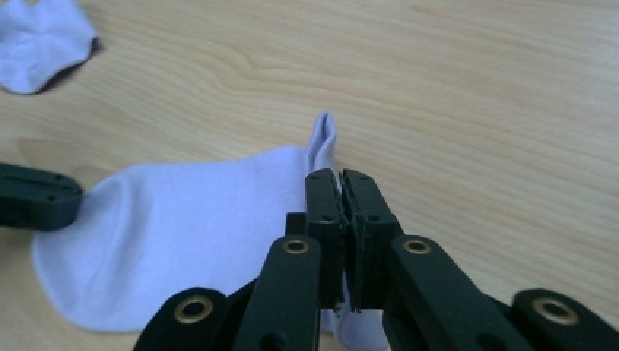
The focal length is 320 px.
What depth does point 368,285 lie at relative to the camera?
0.076m

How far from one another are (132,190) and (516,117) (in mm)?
202

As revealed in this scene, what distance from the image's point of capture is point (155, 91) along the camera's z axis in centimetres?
21.3

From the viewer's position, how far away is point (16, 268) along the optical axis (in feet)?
0.488

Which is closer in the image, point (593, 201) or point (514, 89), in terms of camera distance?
point (593, 201)

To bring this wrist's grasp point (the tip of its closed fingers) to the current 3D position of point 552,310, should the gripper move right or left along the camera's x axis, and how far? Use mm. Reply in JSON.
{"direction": "right", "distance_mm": 33}

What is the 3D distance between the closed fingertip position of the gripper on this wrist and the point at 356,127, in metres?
0.072

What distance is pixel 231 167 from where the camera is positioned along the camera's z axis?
0.545 ft

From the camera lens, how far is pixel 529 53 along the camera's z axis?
19.3 cm

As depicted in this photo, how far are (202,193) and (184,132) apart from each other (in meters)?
0.050

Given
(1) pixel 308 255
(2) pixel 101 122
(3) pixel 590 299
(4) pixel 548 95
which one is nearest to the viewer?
(1) pixel 308 255

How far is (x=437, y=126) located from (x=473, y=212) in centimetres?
5.2

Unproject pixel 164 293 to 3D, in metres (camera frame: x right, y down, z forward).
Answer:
(-0.060, 0.049, 0.131)

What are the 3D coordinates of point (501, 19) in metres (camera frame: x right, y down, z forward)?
(0.132, -0.106, 0.215)

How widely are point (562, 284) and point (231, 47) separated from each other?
0.234 m

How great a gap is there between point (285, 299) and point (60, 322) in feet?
0.435

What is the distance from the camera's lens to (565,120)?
162 mm

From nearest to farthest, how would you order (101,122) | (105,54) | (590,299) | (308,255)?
(308,255)
(590,299)
(101,122)
(105,54)

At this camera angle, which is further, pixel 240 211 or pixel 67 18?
pixel 67 18

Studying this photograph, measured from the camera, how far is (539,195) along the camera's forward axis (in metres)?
0.140

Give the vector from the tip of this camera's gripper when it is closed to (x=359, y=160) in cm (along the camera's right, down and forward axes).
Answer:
(1.7, -1.4, 5.0)

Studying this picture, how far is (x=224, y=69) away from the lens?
219 millimetres

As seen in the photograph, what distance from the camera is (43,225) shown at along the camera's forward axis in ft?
0.475

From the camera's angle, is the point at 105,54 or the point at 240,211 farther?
the point at 105,54

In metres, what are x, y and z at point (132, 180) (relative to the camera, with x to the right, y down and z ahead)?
(-0.092, 0.003, 0.164)

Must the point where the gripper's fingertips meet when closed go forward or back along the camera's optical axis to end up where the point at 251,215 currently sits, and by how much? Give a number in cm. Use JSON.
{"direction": "forward", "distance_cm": 3.0}
